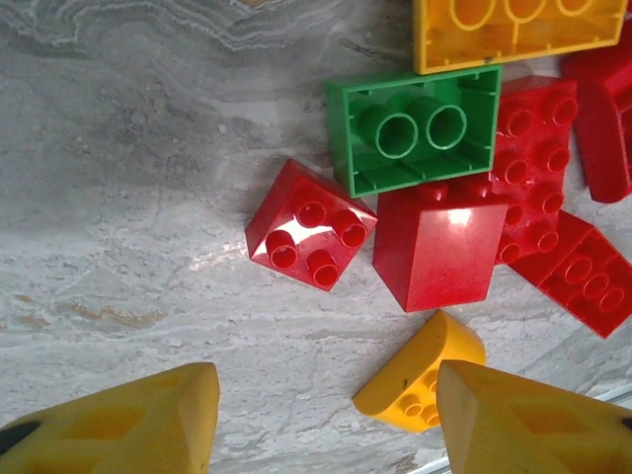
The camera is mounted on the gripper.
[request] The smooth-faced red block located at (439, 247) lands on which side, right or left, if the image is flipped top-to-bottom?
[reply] right
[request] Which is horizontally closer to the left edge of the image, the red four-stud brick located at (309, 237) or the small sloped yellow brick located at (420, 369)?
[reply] the red four-stud brick
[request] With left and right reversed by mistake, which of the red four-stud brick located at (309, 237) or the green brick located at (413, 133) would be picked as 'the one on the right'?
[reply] the red four-stud brick
